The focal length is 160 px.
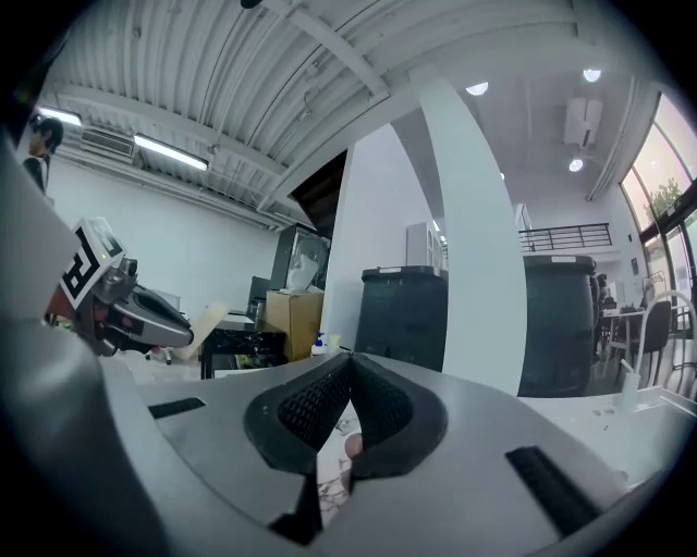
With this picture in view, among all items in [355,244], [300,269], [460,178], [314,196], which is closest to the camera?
[460,178]

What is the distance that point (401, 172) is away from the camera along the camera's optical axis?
7.403 feet

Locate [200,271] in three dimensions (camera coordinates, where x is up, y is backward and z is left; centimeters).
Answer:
(4.9, -267.6, 300.9)

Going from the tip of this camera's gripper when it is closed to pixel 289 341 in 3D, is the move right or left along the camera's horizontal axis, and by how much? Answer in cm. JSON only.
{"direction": "left", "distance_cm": 40.6}

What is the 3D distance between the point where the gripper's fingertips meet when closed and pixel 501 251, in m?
0.506

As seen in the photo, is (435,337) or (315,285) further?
(315,285)

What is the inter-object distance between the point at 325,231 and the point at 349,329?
6.754ft

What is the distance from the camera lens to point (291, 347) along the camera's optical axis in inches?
40.58

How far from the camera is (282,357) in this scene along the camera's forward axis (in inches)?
41.53

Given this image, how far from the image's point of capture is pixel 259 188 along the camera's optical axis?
8.900 feet

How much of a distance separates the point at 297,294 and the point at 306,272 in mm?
948

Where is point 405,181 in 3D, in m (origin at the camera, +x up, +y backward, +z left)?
(1.479, -2.351, -0.892)

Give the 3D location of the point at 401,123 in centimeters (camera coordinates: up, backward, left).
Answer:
(266.4, -224.2, -91.4)

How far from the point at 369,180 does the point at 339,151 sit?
514 mm

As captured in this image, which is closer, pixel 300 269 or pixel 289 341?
pixel 289 341

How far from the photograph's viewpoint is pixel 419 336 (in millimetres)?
771

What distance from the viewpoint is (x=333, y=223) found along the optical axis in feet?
8.944

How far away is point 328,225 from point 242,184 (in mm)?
1823

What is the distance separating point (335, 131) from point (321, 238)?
1.339 m

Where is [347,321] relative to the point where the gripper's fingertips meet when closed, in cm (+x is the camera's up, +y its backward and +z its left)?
(-31.0, -111.7, 0.5)

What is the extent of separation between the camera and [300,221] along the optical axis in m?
3.564

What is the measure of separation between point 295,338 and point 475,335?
102.8cm

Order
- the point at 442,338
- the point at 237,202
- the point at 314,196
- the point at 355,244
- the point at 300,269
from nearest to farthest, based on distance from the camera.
1. the point at 442,338
2. the point at 355,244
3. the point at 300,269
4. the point at 314,196
5. the point at 237,202

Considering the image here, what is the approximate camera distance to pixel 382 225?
168.3 centimetres

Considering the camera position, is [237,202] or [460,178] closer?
[460,178]

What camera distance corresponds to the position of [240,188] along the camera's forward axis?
273.6 cm

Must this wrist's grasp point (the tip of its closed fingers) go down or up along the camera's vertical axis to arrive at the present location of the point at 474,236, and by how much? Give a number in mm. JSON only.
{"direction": "up", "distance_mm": 164}
